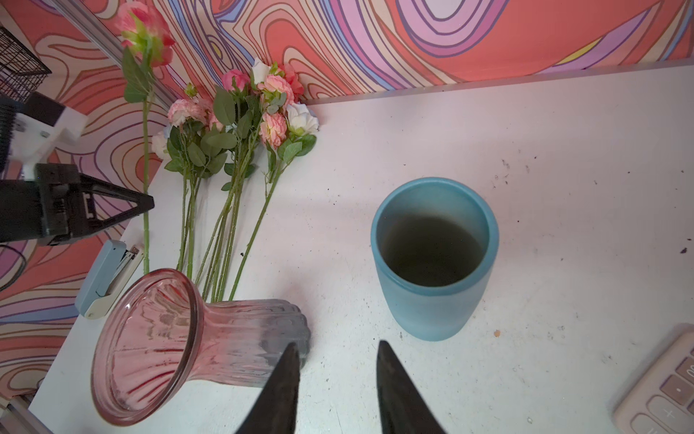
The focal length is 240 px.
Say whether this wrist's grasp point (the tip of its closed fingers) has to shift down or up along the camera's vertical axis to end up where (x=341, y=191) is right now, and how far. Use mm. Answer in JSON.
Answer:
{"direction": "up", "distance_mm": 93}

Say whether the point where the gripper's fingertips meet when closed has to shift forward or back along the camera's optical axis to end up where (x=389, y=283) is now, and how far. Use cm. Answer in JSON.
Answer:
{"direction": "forward", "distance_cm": 5.4}

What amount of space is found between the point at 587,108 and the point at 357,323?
0.454 m

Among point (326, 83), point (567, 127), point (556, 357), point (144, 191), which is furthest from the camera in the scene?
point (144, 191)

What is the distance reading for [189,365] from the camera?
0.170 m

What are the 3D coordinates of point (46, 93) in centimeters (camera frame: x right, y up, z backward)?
(-60.9, 24.3, -51.1)

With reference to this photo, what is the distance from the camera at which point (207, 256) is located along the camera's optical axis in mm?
486

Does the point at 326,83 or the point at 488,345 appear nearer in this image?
the point at 488,345

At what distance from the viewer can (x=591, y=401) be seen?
0.793 feet

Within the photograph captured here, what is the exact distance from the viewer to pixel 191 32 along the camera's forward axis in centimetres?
54.0

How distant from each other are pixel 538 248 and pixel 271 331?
1.125 feet

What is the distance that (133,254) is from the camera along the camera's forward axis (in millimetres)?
531

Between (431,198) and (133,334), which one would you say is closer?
(431,198)

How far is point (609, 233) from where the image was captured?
0.958 feet

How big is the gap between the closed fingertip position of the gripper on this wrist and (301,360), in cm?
29.1

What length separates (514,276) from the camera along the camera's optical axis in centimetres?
30.6

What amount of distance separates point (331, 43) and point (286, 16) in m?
0.095

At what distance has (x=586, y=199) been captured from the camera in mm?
315

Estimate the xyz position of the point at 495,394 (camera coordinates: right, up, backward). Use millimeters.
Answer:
(177, -182, -267)

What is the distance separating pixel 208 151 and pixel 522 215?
2.037 feet

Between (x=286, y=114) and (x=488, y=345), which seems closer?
(x=488, y=345)

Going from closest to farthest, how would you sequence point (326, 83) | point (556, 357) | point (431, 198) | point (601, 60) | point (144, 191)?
point (431, 198) → point (556, 357) → point (601, 60) → point (326, 83) → point (144, 191)

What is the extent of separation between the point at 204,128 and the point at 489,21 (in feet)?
1.985

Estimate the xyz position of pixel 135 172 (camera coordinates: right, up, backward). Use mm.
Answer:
(-551, 113, -670)

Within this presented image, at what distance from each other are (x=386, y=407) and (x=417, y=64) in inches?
21.49

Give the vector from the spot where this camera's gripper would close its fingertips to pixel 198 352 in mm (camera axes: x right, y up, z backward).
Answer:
(-104, -45, -89)

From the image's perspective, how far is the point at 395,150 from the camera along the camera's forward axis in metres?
0.445
